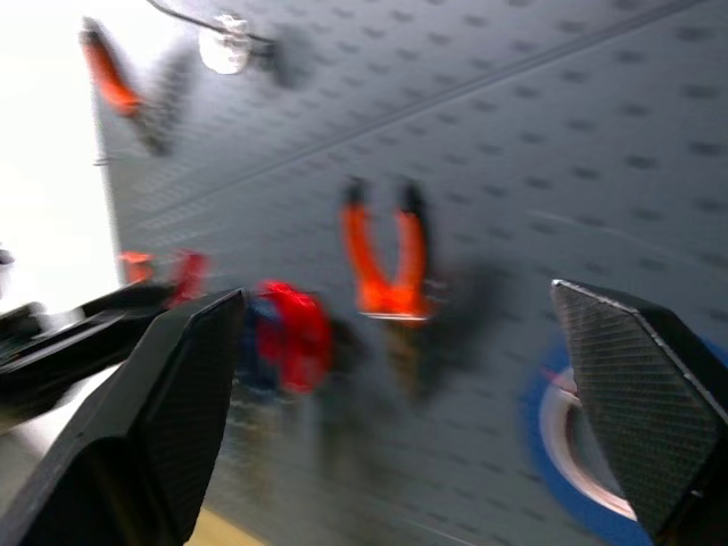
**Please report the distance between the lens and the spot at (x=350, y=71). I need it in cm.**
It's roughly 33.8 centimeters from the lens.

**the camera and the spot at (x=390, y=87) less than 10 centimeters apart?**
No.

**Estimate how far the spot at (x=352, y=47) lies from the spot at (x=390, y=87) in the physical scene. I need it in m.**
Roughly 0.051 meters.

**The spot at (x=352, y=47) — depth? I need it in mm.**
Its depth is about 334 millimeters.

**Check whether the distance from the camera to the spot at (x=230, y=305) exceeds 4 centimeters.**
Yes.

